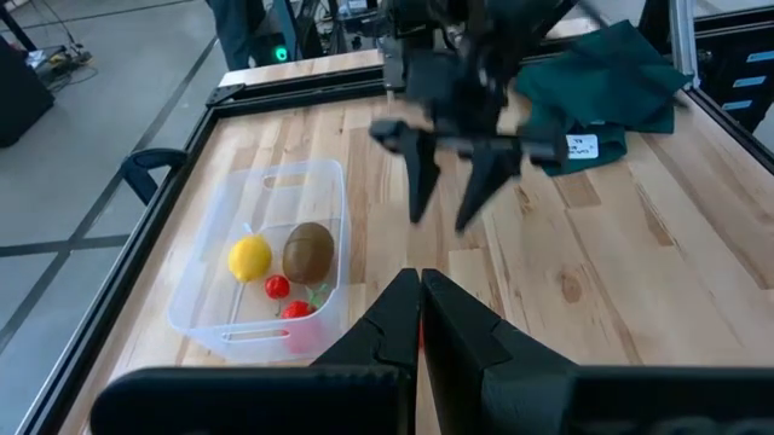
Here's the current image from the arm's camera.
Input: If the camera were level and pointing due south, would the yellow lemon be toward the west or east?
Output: East.
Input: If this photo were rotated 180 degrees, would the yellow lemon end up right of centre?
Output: Yes.
